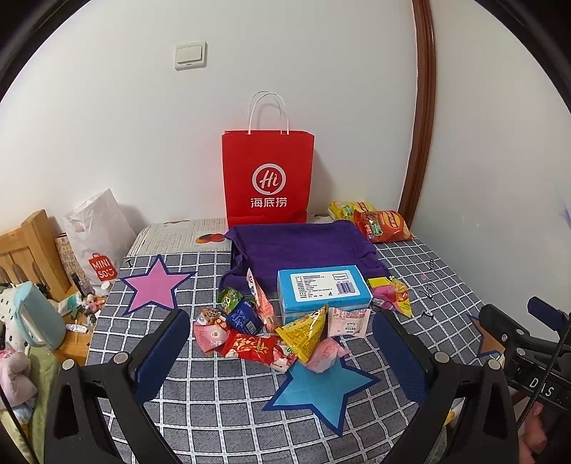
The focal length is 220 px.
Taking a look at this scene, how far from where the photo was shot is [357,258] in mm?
523

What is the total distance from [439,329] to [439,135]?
2.184 ft

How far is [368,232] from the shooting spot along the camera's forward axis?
0.573m

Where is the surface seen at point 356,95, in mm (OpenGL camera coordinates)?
(238, 482, -543)

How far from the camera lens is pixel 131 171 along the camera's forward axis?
52.6cm

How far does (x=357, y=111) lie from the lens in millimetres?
576

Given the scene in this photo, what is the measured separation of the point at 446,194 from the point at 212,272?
78.9cm

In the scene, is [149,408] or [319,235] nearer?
[149,408]

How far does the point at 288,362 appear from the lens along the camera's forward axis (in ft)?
0.948

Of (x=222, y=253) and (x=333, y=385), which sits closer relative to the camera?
(x=333, y=385)

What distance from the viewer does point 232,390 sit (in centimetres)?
25.2

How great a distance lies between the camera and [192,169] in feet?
1.901

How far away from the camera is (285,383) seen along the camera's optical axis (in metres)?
0.268

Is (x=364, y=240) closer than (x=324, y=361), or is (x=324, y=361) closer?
(x=324, y=361)

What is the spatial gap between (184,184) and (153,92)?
306 millimetres

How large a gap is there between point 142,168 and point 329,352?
2.204ft

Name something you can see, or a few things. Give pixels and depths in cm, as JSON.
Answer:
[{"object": "blue box", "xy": [323, 291], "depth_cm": 35.7}, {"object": "purple cloth bin", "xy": [303, 249], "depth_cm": 54.6}, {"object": "red paper bag", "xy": [268, 174], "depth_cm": 52.1}, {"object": "white shopping bag", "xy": [96, 242], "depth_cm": 45.7}]

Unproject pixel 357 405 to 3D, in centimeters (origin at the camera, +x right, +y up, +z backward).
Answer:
(10.7, -22.1, -23.6)
